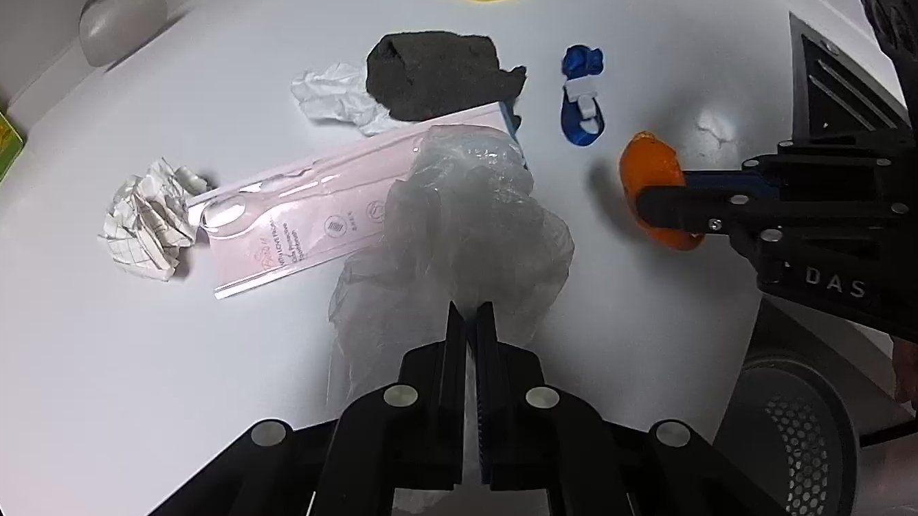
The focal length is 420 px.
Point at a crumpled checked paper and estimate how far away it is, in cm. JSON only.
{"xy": [150, 222], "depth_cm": 17.0}
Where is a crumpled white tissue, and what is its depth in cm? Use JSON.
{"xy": [332, 91], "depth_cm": 26.0}
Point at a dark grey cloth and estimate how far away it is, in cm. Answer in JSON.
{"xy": [436, 77], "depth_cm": 23.6}
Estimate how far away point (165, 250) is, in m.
0.177
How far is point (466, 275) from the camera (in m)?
0.121
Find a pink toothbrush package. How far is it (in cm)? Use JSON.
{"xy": [306, 222], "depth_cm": 20.4}
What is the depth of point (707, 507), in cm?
4.6
